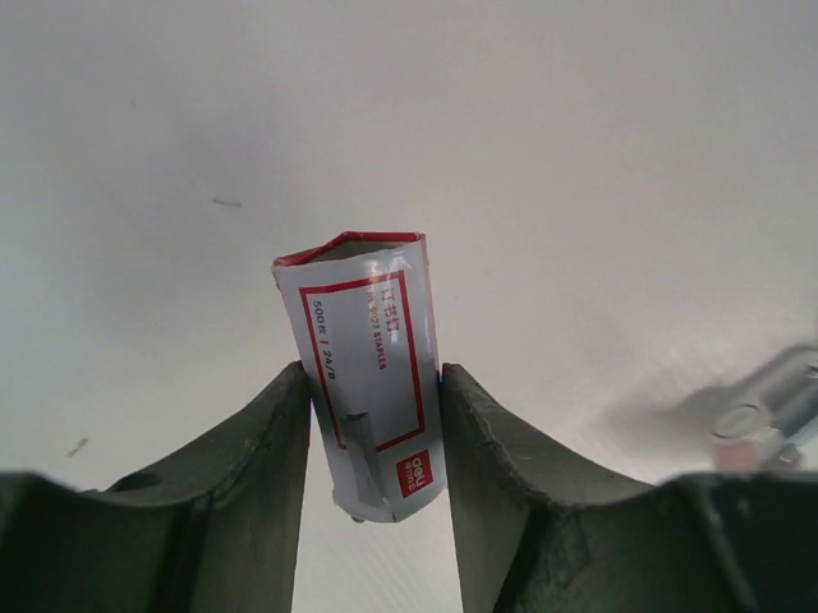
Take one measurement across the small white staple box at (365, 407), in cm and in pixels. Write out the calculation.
Physical span ≈ 7.5 cm
Endpoints: (346, 232), (379, 522)
Apparent span = √((379 - 346)² + (522 - 232)²) = 292 px
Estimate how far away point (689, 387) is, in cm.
24.5
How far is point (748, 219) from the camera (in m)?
0.235
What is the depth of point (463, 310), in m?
0.243
